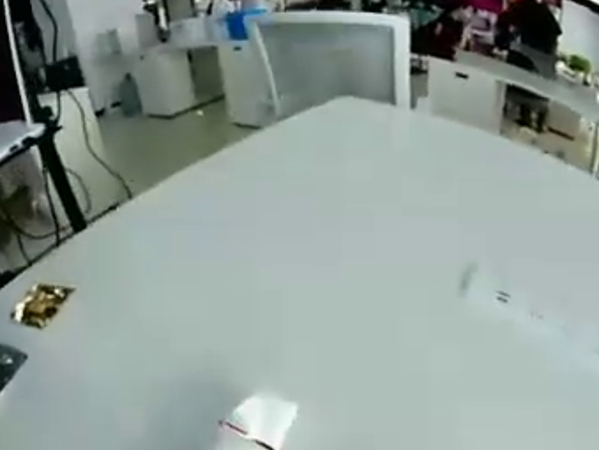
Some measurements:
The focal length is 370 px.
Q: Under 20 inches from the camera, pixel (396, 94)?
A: nope
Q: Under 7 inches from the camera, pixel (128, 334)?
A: nope
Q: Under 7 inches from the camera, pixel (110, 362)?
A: nope
